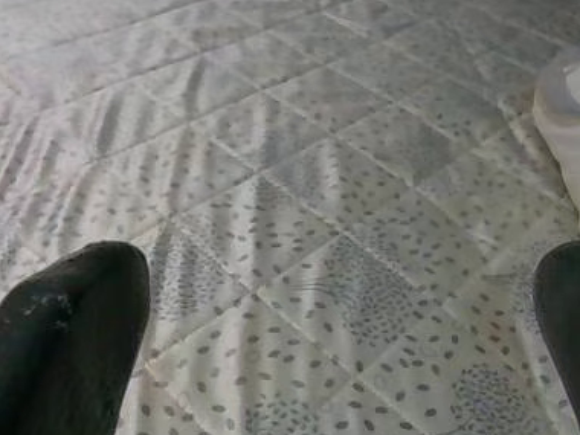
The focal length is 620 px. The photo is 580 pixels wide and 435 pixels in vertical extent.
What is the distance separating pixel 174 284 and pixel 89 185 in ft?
0.428

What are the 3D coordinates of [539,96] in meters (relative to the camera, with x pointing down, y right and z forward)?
(-0.115, 0.238, 0.585)

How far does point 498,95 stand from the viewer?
0.680 metres

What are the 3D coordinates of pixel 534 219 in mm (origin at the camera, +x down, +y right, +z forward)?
(1, 219, 547)

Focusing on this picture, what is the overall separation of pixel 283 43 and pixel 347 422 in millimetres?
463

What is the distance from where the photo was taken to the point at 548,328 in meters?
0.098

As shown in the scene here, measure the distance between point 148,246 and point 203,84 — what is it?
0.226m

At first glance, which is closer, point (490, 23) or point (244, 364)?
point (244, 364)

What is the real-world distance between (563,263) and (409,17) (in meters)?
0.752

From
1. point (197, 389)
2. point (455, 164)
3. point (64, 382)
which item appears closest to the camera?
point (64, 382)

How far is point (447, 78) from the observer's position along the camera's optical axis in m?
0.695

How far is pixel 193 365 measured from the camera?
0.412 meters

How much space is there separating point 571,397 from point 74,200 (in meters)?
0.475

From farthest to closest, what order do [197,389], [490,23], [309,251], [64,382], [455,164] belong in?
1. [490,23]
2. [455,164]
3. [309,251]
4. [197,389]
5. [64,382]

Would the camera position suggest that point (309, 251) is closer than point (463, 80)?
Yes

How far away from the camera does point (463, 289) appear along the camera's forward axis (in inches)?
18.98

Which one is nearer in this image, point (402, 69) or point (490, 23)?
point (402, 69)

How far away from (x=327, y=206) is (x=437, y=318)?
0.136m

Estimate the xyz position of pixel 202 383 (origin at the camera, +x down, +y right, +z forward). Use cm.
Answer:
(10.9, -5.7, 40.3)

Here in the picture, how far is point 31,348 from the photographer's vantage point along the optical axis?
66mm

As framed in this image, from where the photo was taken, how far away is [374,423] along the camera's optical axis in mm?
395

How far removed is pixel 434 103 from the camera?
25.92 inches

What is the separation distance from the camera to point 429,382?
1.373 feet
